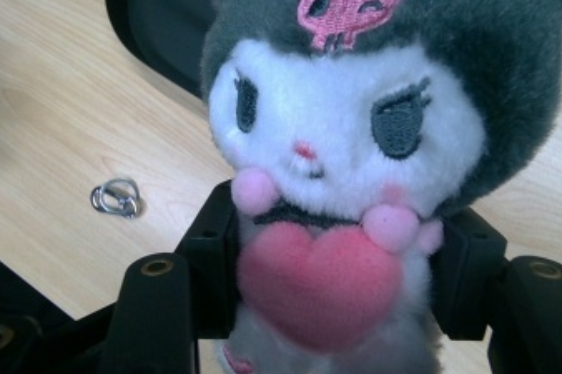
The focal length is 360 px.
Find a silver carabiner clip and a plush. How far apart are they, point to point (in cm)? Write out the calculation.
Silver carabiner clip: at (117, 200), depth ≈ 31.6 cm
Plush: at (383, 93), depth ≈ 6.4 cm
Offset across the image ≈ 17.6 cm
Depth offset = 31.6 - 6.4 = 25.2 cm
Straight-line distance = √(offset across the image² + depth offset²) = √(17.6² + 25.2²) = 30.7 cm
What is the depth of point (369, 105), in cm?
6.6
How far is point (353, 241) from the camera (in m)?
0.07
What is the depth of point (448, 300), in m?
0.08
